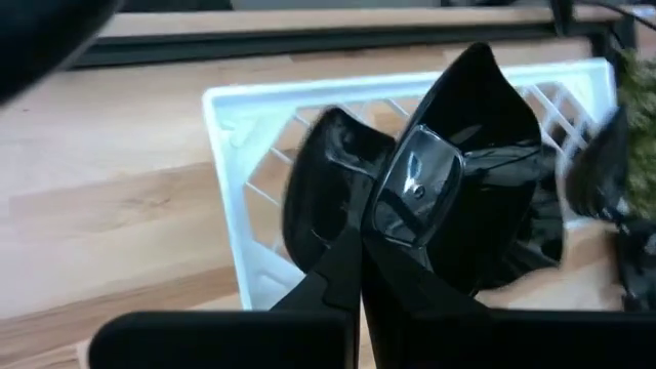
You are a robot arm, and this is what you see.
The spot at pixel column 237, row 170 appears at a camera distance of 18.8 cm.
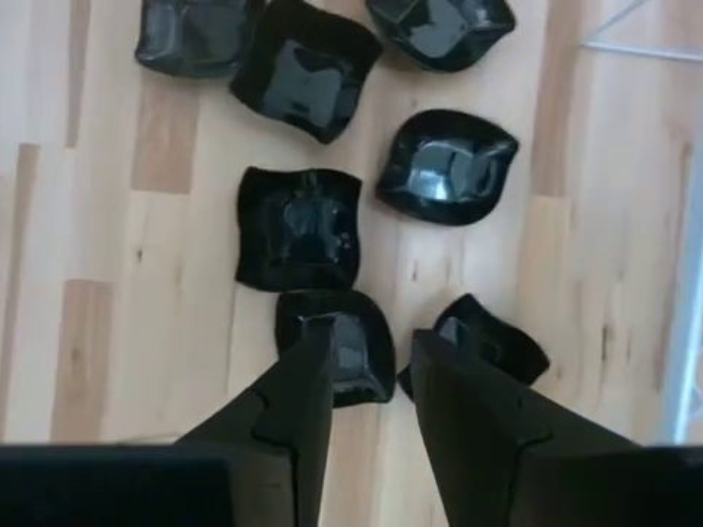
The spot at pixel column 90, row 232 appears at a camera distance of 35.4 cm.
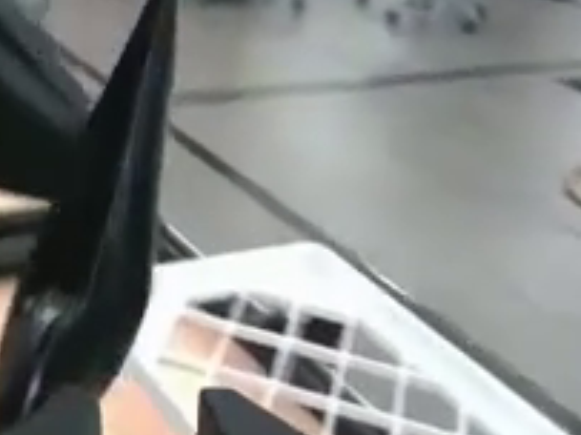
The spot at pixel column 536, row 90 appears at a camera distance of 450.6 cm.
